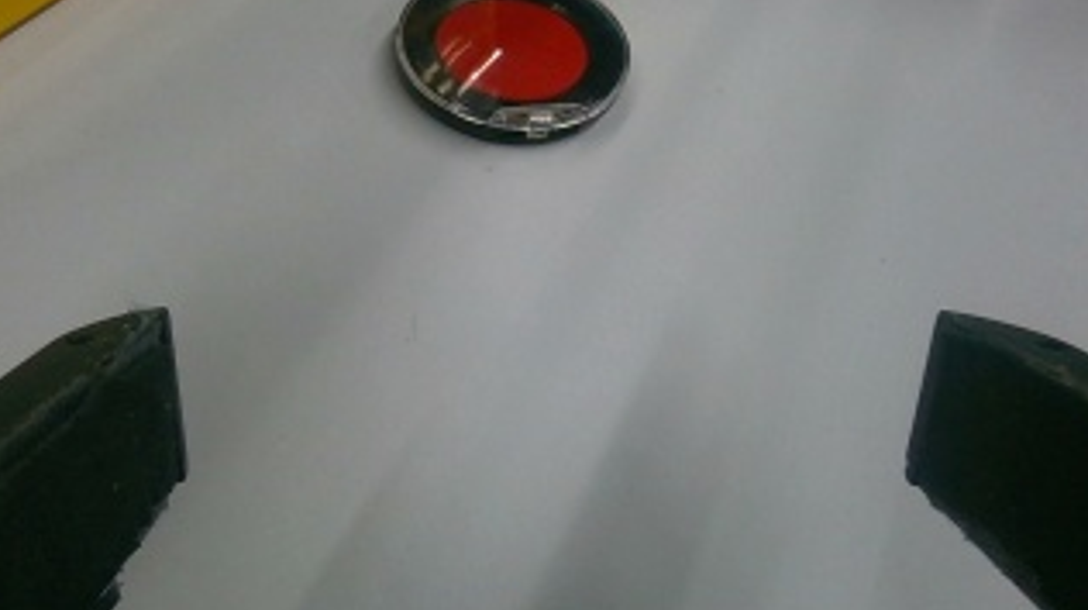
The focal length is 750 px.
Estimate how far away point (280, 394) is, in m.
0.149
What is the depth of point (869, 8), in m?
0.239
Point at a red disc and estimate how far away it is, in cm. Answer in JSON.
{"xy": [511, 46], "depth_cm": 19.9}
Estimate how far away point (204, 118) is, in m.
0.187
